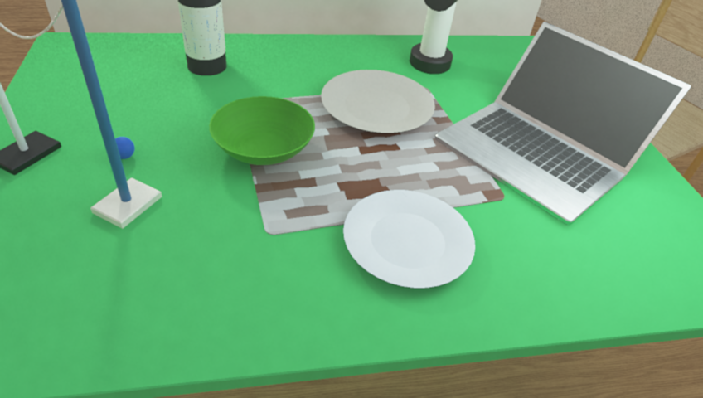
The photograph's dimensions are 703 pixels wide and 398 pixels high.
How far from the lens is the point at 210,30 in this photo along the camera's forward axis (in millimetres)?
1095

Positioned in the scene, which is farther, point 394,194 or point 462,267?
point 394,194

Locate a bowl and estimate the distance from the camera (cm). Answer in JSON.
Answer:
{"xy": [262, 129], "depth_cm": 101.8}

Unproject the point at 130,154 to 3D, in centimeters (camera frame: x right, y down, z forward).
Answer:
(-39.2, -7.9, 92.1)

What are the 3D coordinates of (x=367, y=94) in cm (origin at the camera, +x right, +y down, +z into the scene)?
(3.6, -23.3, 115.1)

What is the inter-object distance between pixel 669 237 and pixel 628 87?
0.987 ft

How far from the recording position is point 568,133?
106.6 centimetres

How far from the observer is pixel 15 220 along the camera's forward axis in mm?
807

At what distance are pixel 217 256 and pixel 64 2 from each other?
1.279ft

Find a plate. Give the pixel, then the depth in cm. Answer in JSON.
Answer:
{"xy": [378, 101], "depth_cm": 113.3}

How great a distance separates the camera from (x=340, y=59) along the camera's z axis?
1.268 meters

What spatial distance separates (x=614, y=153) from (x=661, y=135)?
2.837 ft

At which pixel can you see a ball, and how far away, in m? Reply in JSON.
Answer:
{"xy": [124, 147], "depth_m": 0.907}

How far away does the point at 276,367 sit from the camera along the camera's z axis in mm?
665

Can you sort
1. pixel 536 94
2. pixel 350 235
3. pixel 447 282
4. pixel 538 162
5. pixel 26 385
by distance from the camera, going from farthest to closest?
pixel 536 94 → pixel 538 162 → pixel 350 235 → pixel 447 282 → pixel 26 385

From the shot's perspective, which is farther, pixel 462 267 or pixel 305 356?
pixel 462 267

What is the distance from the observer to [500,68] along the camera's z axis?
51.35 inches

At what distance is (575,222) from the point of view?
912 millimetres

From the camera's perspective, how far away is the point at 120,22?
4.522 feet

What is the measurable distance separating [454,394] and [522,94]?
33.94 inches
